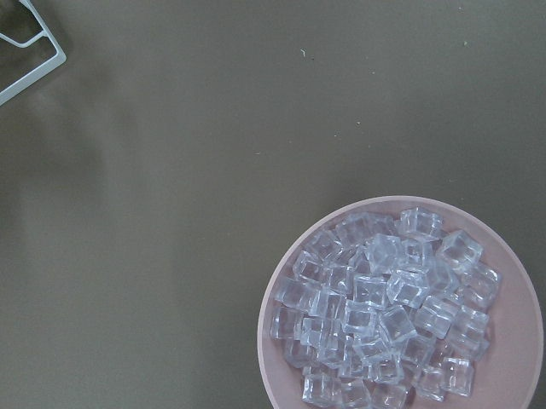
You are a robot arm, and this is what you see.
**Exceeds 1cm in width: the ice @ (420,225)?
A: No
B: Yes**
B: Yes

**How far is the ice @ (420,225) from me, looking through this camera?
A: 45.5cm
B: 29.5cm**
B: 29.5cm

